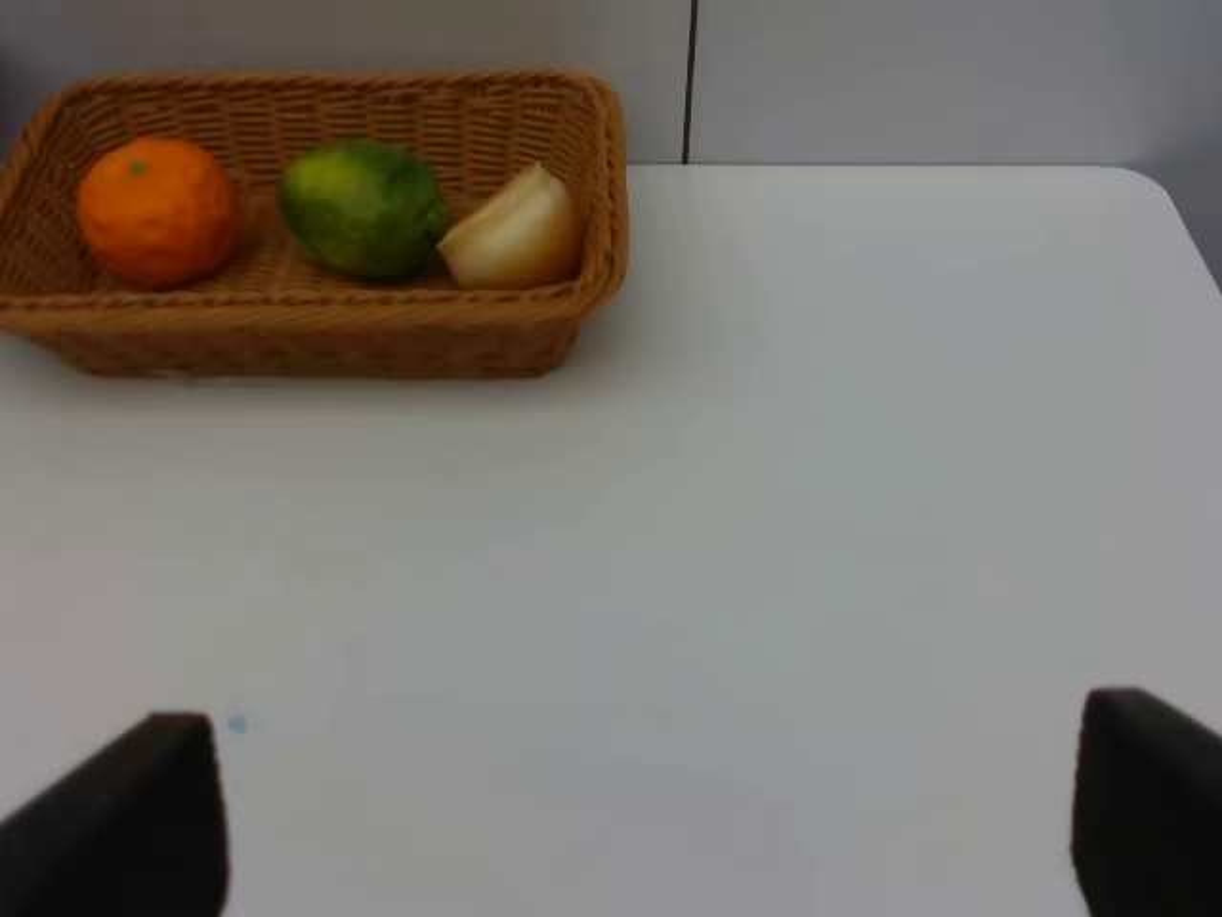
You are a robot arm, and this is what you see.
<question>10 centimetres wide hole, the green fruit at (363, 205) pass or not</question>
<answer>Yes</answer>
